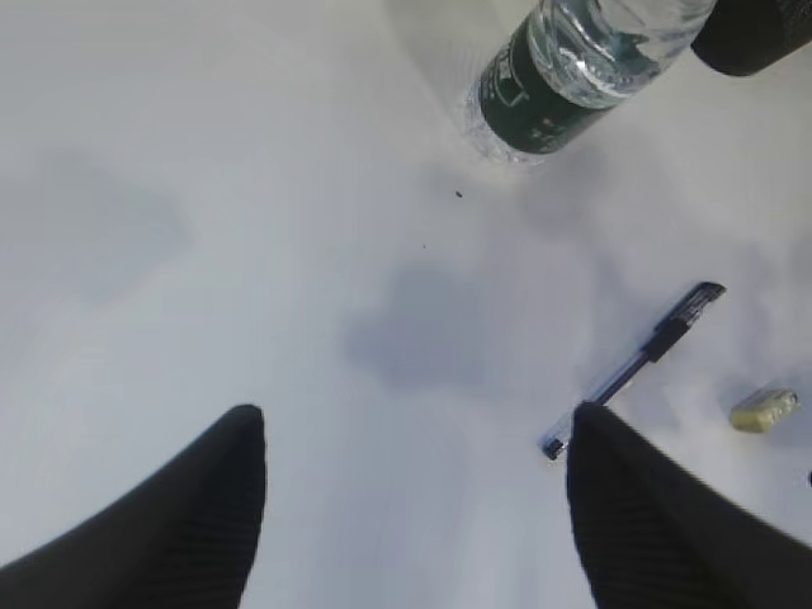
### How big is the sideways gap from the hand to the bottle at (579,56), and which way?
66 mm right.

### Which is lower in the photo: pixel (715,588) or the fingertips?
Pixel (715,588).

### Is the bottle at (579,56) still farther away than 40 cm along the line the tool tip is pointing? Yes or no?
No

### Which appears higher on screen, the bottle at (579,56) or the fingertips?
The bottle at (579,56).

